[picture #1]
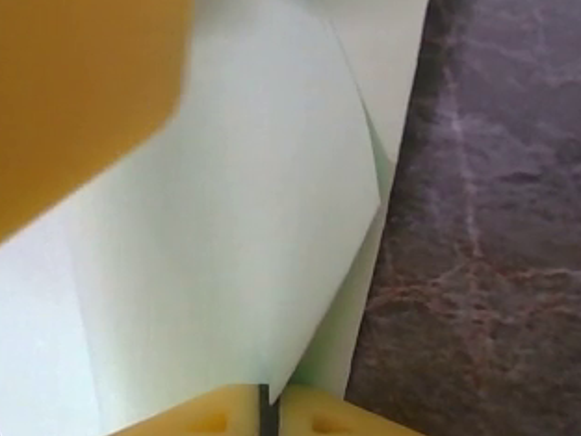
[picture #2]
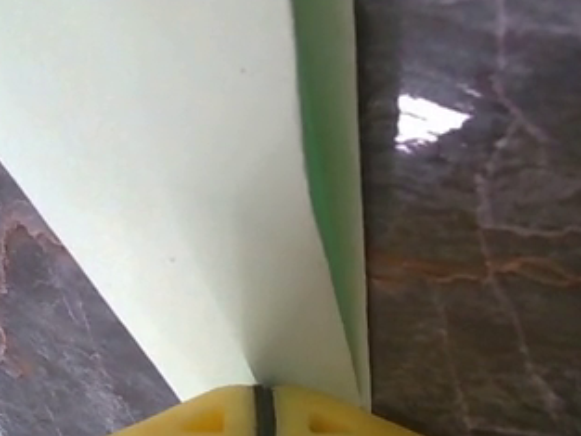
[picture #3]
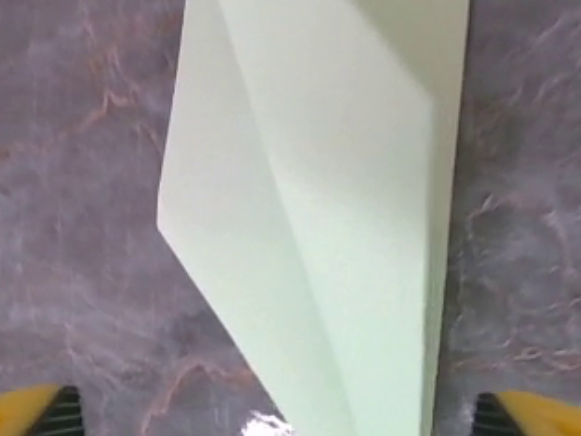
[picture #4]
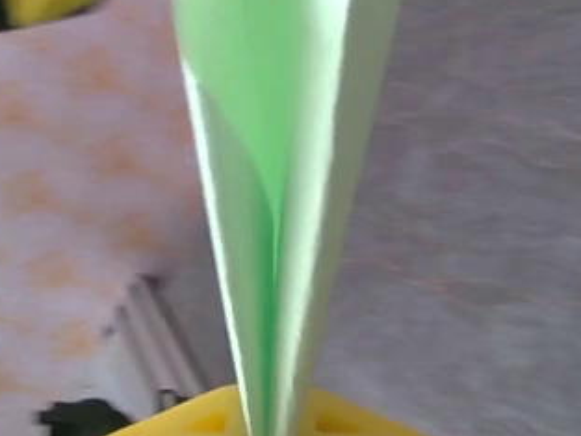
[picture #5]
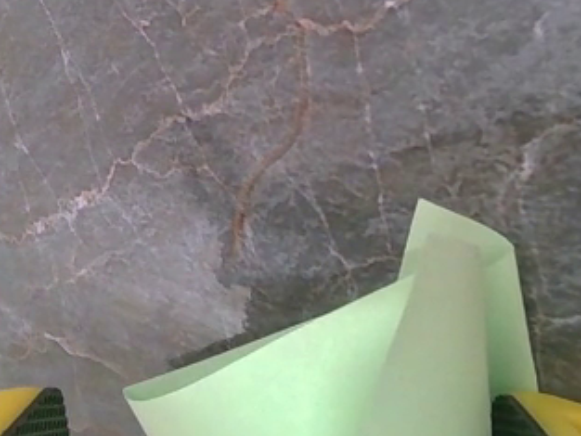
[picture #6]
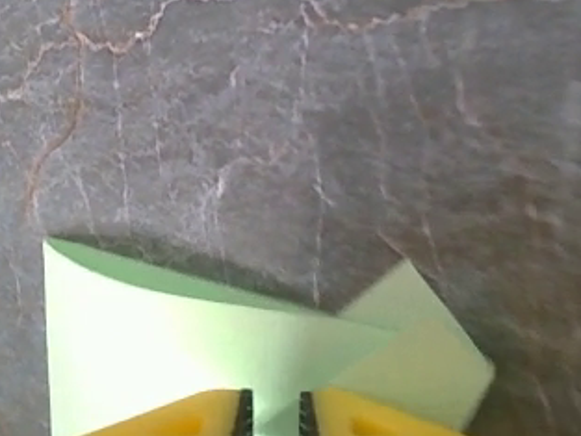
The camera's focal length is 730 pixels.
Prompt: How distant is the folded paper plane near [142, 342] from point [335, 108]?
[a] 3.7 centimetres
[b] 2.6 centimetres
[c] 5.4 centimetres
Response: c

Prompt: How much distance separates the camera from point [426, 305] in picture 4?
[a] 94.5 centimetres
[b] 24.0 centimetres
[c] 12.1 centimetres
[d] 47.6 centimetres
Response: d

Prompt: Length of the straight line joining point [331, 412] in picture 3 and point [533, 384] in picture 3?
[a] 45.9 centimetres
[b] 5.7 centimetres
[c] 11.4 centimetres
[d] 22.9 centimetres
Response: b

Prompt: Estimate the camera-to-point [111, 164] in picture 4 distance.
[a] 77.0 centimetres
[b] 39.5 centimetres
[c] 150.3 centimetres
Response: a

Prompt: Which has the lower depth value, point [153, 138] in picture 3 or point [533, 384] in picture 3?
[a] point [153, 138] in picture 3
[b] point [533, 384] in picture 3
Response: b

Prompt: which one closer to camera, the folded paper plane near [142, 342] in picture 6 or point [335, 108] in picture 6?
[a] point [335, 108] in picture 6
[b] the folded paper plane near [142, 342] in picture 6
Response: a

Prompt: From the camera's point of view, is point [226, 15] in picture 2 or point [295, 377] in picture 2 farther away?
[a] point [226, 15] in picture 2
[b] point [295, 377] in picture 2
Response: b

